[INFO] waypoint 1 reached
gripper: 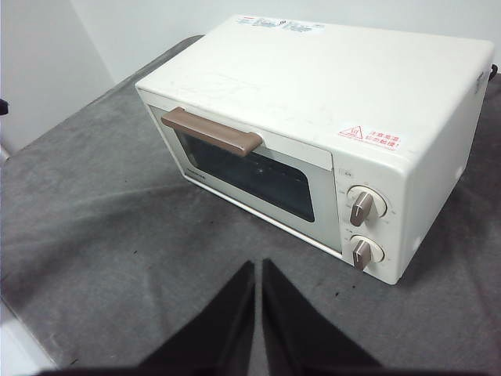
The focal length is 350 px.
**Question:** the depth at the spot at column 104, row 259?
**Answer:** 54.1 cm

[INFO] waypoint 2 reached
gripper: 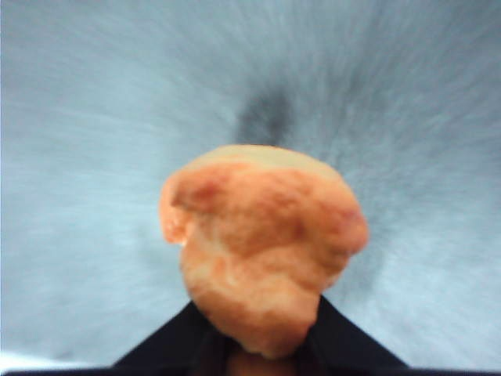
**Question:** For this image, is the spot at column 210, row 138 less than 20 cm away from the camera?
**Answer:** yes

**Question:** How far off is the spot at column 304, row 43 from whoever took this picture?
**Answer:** 11.8 cm

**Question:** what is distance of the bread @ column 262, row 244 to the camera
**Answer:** 7.4 cm

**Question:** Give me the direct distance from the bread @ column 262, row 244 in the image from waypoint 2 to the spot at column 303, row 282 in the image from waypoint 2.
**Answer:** 1.2 cm

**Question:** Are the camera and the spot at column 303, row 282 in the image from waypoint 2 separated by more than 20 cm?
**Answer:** no

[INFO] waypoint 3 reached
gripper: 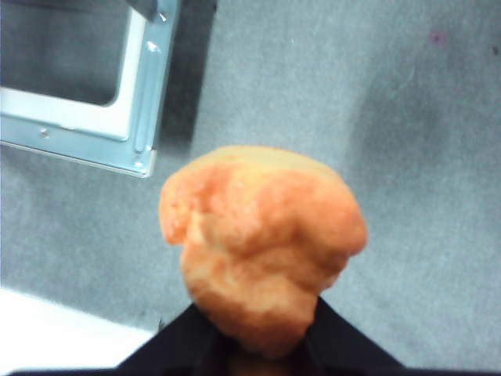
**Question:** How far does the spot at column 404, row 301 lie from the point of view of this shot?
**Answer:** 24.8 cm

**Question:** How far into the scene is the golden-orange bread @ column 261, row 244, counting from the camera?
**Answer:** 7.3 cm

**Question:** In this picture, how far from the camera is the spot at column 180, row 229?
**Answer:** 8.1 cm

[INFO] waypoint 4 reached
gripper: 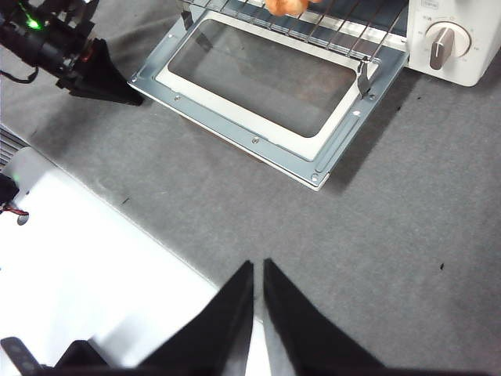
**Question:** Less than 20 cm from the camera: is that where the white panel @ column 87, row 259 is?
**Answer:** no

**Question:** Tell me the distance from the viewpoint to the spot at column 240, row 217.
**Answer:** 38.3 cm

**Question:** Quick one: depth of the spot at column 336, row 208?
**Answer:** 35.7 cm

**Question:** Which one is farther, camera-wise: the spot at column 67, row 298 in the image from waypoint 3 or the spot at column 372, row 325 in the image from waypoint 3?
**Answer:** the spot at column 67, row 298 in the image from waypoint 3

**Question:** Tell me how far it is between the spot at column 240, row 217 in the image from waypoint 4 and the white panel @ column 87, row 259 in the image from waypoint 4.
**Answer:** 19.4 cm

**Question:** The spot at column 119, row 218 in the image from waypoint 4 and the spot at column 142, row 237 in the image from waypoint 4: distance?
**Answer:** 4.3 cm

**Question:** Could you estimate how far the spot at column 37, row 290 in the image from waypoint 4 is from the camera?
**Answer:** 42.5 cm

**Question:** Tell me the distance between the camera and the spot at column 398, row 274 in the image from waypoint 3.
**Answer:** 24.8 cm

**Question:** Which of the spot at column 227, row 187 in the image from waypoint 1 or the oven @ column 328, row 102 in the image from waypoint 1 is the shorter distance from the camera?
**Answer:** the oven @ column 328, row 102 in the image from waypoint 1

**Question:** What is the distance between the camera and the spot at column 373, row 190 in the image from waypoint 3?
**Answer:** 24.9 cm

